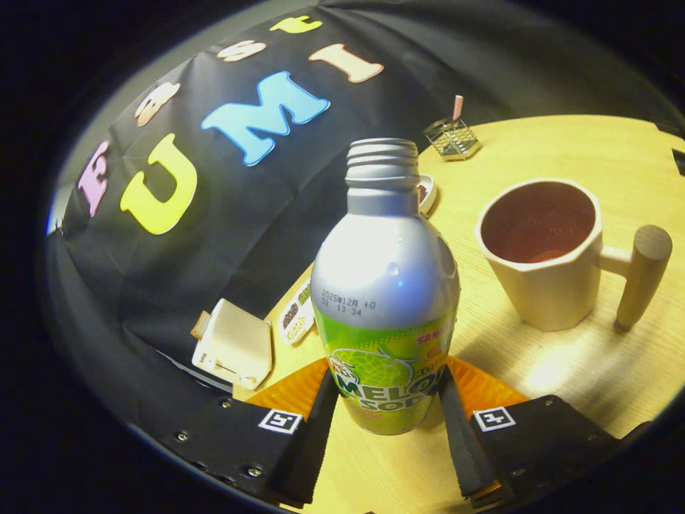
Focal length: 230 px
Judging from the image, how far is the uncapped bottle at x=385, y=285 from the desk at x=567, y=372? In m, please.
0.17 m
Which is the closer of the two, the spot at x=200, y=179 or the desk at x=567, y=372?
the desk at x=567, y=372
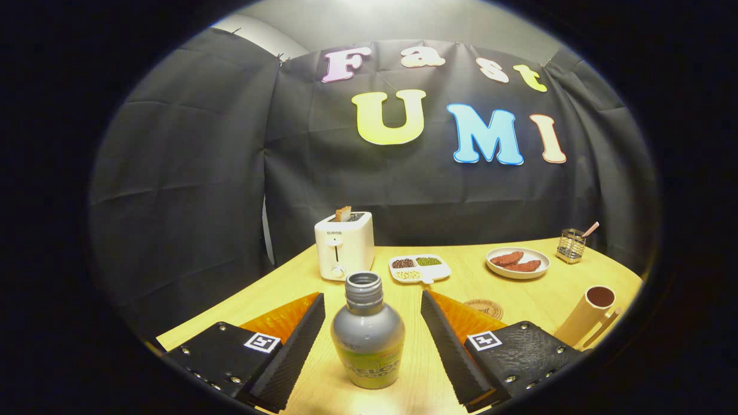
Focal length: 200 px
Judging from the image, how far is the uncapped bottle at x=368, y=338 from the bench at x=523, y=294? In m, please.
0.37 m
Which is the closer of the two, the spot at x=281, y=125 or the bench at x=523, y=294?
the bench at x=523, y=294
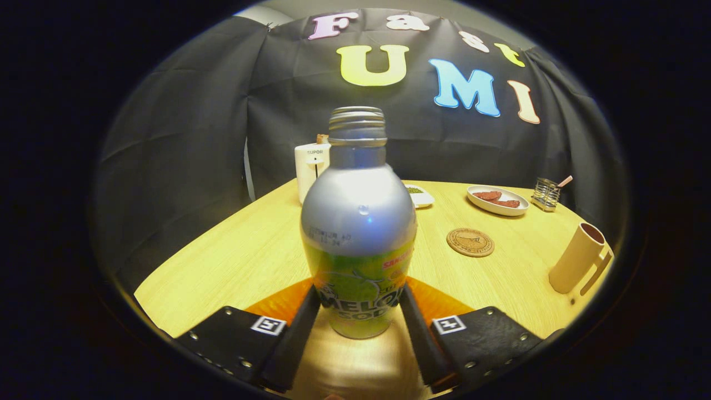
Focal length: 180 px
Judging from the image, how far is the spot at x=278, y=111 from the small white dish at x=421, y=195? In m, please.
0.68 m
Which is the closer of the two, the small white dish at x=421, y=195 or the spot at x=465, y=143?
the small white dish at x=421, y=195
